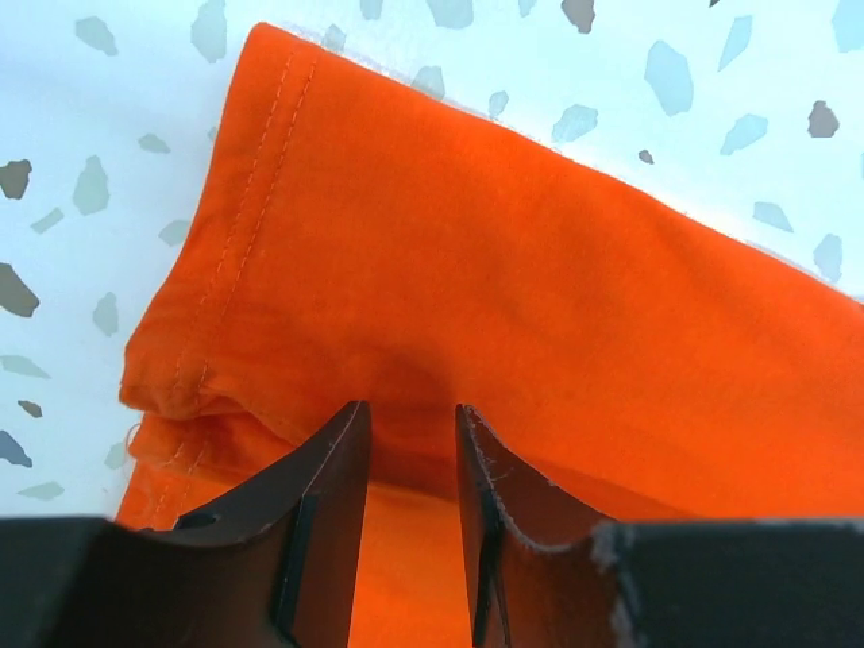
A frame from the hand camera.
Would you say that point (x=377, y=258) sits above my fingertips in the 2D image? Yes
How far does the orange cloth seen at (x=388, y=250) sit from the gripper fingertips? Around 4.7 centimetres
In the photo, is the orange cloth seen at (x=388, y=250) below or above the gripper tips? Above
